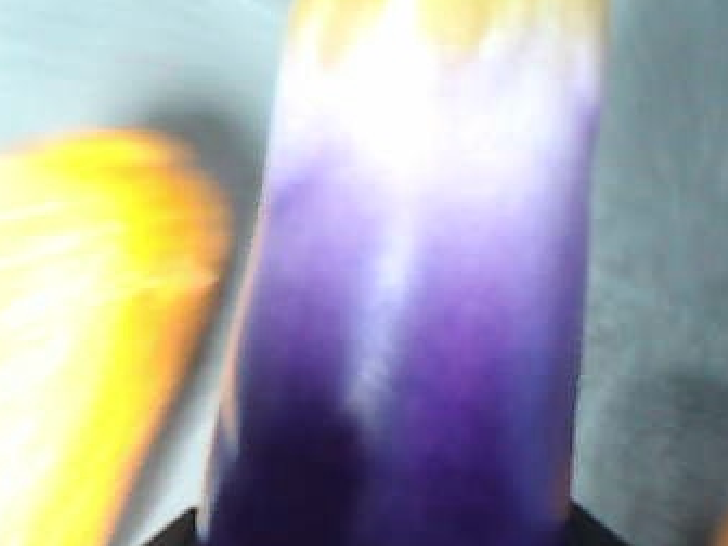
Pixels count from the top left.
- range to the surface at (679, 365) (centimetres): 20.3
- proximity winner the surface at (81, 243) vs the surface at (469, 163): surface at (469, 163)
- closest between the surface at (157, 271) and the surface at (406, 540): surface at (406, 540)
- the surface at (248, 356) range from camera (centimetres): 10.6
